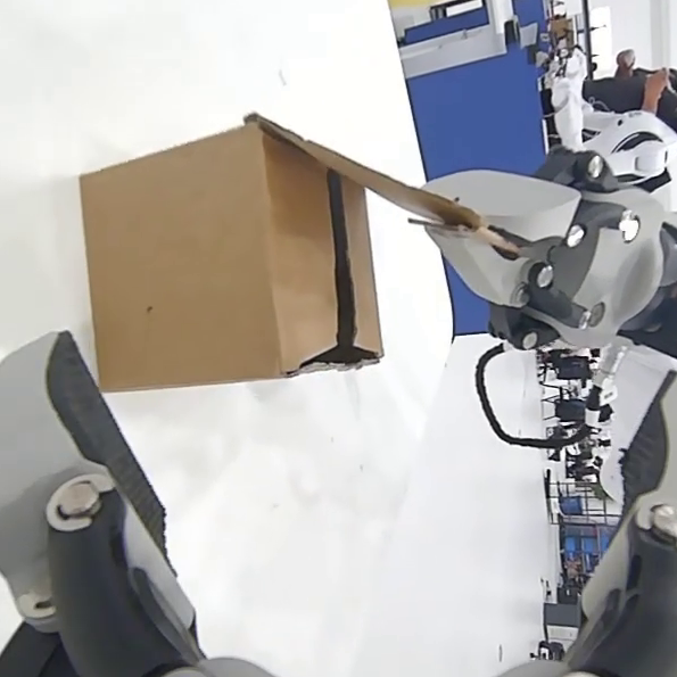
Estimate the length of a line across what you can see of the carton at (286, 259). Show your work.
Physical size ~ 8.0 cm
Edge pixels: (273, 123), (298, 375)
Apparent size = sqrt((298 - 273)**2 + (375 - 123)**2) = 253 px
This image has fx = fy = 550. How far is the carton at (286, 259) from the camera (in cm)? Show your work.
Distance = focal length * physical size / apparent size = 550 * 8.0 / 253 = 17.4 cm
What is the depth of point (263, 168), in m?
0.168
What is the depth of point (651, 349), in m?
0.292
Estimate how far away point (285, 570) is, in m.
0.308
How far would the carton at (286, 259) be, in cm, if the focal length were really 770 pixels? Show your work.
Distance = focal length * physical size / apparent size = 770 * 8.0 / 253 = 24.3 cm
